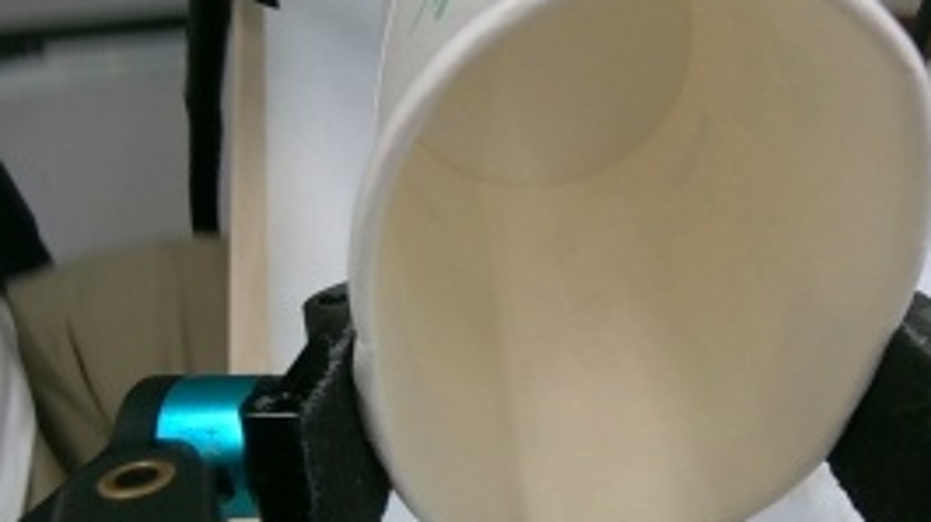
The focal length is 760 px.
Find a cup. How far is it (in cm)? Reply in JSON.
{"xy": [631, 268], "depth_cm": 12.3}
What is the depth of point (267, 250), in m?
0.258
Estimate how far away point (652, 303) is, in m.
0.118
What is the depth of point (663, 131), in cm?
12.5
